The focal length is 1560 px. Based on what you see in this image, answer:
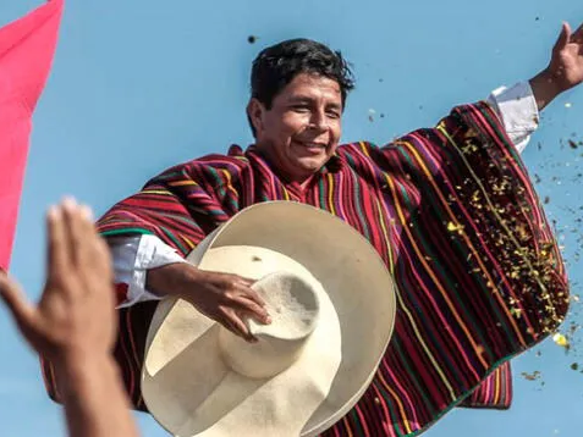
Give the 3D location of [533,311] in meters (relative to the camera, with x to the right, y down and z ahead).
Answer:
(0.91, 0.35, 5.88)

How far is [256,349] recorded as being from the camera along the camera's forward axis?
5159 millimetres

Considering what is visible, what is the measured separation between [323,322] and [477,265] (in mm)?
812

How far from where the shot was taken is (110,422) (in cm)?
209

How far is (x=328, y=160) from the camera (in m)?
5.85

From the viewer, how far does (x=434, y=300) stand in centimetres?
590

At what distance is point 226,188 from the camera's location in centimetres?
559

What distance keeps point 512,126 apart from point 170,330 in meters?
1.65

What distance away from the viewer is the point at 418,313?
5.88 metres

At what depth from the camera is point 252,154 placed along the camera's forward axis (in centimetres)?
578

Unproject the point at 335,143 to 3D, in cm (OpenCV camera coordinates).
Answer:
(16, -28, 582)

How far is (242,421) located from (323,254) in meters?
0.68

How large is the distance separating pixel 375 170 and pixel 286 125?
1.42ft

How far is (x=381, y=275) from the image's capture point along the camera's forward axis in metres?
5.46

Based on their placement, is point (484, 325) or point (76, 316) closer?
point (76, 316)

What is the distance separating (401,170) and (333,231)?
631 mm

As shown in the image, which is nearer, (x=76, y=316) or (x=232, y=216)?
(x=76, y=316)

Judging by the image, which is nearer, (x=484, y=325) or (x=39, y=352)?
(x=39, y=352)

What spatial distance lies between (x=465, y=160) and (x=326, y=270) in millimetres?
820

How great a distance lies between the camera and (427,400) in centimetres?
581

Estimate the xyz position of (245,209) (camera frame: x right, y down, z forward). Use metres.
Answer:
(-0.16, -0.03, 5.29)
